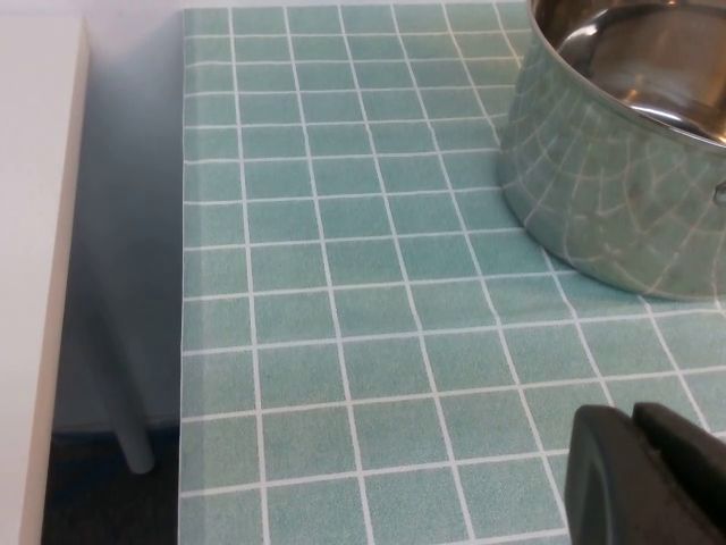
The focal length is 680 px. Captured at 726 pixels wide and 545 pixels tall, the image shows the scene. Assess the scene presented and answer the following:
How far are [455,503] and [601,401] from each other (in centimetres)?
10.6

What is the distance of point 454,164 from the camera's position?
1.620 feet

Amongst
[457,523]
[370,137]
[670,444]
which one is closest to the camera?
[670,444]

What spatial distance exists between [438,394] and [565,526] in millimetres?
90

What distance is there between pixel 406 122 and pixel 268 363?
0.769 ft

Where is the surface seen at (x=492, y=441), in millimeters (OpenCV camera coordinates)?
(70, 84, 360)

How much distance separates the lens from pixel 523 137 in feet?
1.418

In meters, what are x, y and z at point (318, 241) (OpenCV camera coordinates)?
(-0.026, -0.025, 0.437)

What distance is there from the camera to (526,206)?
445mm

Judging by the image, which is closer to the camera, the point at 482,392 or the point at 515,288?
the point at 482,392

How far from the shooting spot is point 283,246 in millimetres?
432

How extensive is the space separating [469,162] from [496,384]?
18.3 cm

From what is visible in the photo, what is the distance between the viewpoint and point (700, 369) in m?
0.399

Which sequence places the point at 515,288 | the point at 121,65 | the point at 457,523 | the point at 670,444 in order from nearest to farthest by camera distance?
the point at 670,444 < the point at 457,523 < the point at 515,288 < the point at 121,65

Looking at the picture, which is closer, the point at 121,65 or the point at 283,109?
the point at 283,109

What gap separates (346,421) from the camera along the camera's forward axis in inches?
14.16

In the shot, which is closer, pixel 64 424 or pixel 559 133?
pixel 559 133

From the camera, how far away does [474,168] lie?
0.492 metres

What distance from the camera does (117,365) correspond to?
92.7 centimetres

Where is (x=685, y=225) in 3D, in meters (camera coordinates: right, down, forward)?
(0.179, -0.031, 0.380)

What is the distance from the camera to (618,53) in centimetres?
51.3

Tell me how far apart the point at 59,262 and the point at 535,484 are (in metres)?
0.305

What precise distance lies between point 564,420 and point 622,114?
16.4cm
